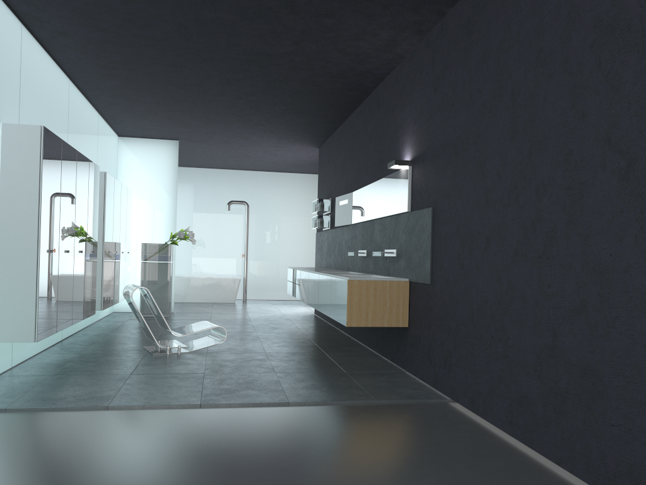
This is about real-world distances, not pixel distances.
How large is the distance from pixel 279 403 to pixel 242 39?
4104mm

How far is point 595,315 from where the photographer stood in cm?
329

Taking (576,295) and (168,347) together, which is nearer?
(576,295)

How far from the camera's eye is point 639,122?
9.80 feet

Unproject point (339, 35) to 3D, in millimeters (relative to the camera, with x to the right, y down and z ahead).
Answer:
(179, -2447, 6238)

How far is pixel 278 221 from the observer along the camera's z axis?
1650 cm

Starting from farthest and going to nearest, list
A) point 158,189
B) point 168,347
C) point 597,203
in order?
point 158,189, point 168,347, point 597,203

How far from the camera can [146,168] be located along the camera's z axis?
1212cm

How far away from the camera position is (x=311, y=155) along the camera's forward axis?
13.6m

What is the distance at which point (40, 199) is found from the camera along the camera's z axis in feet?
18.7

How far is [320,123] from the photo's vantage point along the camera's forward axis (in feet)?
34.1

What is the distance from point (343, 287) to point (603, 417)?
364 cm

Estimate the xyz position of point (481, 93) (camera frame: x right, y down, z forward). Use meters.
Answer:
(1.37, -1.39, 4.83)

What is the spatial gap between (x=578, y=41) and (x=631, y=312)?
1.73 m

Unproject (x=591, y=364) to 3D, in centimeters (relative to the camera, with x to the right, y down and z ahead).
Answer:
(159, 65, 331)

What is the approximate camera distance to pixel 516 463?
370cm

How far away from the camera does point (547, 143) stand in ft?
12.5

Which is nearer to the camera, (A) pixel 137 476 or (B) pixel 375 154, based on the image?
(A) pixel 137 476

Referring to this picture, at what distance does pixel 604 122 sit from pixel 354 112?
6.48m

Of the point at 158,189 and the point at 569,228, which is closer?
the point at 569,228

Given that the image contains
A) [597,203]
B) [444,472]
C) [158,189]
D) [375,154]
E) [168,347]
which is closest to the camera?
[597,203]

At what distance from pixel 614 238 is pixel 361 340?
18.8 feet

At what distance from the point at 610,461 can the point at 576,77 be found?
2.31 meters
